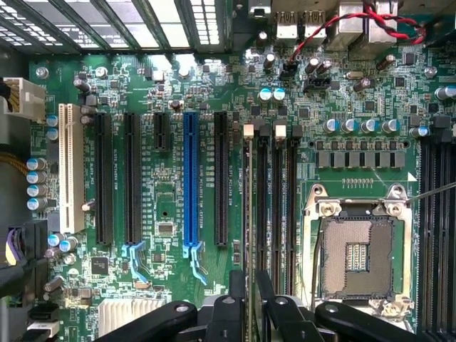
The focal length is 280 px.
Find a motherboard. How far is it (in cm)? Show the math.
Location: (192, 169)
Edge pixels: (31, 198), (419, 186)
Span in the image = √((419 - 31)² + (198 - 186)²) = 388 px
Real span ≈ 27.0 cm
Depth = focal length · real span / span in the image = 280 · 27.0 / 388 = 19.5 cm
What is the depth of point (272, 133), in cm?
19.4
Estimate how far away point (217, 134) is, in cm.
18.8
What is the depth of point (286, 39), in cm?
18.1
